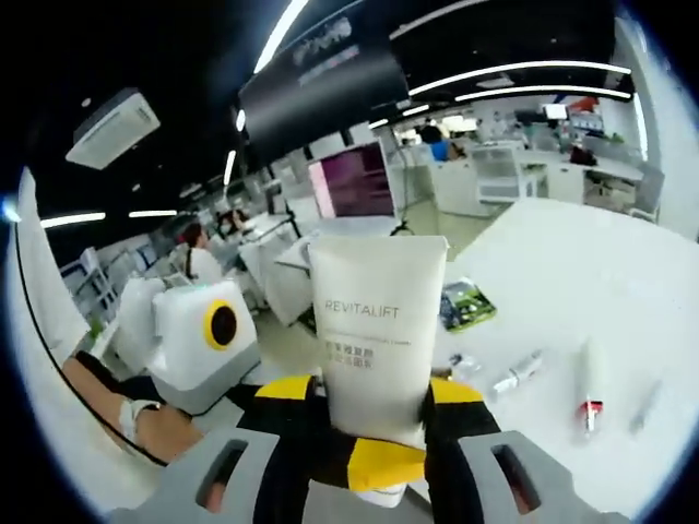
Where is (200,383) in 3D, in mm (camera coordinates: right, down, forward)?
(-84, 56, 87)

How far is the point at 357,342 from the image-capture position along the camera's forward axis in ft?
0.28

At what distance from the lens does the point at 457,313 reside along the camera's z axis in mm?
456

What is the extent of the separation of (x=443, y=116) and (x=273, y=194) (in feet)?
16.23

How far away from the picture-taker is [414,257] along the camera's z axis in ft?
0.26

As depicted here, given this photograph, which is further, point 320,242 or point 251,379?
point 251,379

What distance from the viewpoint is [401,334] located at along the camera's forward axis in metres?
0.08

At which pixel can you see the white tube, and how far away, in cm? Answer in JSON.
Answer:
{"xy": [375, 326], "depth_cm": 8.2}

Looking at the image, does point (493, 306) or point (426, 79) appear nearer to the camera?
point (493, 306)

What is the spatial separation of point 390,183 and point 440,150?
255.4cm

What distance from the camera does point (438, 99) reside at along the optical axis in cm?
405.2

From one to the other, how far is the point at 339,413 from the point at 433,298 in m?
0.07

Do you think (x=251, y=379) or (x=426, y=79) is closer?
(x=251, y=379)

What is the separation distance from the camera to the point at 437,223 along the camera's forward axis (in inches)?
115.03

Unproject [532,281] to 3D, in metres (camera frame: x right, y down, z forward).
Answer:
(0.405, 0.018, 0.448)

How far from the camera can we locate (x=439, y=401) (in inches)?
3.05

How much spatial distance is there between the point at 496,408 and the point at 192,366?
36.6 centimetres

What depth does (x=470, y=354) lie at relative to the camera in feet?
1.20
